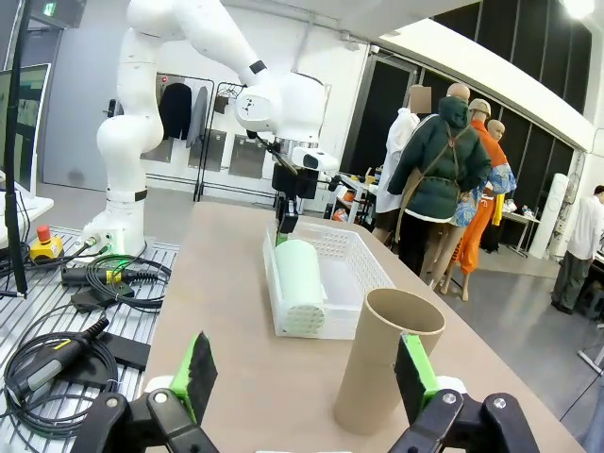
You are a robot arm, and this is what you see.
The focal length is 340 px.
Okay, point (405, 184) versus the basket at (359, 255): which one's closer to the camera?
Closer: the basket at (359, 255)
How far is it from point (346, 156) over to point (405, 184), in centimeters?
It comes to 237.4 cm.
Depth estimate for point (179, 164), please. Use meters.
The camera is 3.882 m from point (179, 164).
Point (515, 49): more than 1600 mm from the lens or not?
Yes
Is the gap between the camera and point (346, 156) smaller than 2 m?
No
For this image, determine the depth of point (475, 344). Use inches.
The camera is 22.9 in from point (475, 344).
